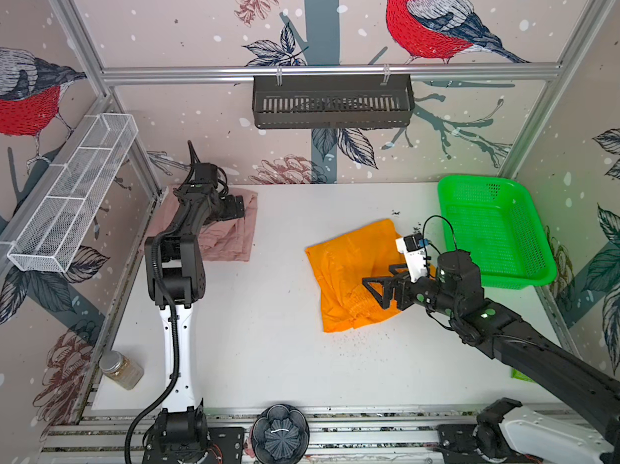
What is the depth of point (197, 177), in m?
0.910
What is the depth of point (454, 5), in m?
0.854
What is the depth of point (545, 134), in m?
1.037
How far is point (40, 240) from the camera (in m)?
0.704
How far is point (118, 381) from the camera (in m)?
0.781
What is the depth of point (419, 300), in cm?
70.0
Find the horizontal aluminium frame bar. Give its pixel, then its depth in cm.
(112, 73), 92.9 cm
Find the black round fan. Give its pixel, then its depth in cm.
(280, 432), 75.2 cm
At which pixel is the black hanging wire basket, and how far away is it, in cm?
(290, 104), 107.6 cm
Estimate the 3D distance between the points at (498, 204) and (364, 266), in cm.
50.3
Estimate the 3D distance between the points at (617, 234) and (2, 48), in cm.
128.9
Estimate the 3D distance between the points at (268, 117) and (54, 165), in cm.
48.5
